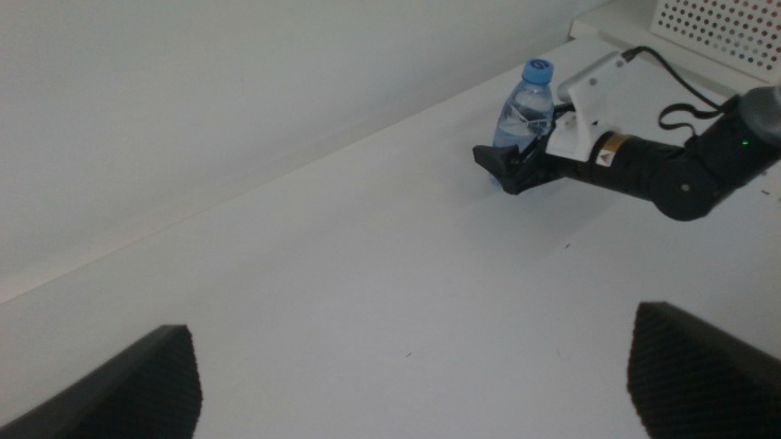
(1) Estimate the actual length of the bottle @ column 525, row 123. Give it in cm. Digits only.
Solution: 9.9
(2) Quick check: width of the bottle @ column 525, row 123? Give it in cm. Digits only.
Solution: 5.3
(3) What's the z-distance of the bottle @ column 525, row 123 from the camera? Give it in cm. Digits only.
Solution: 62.9
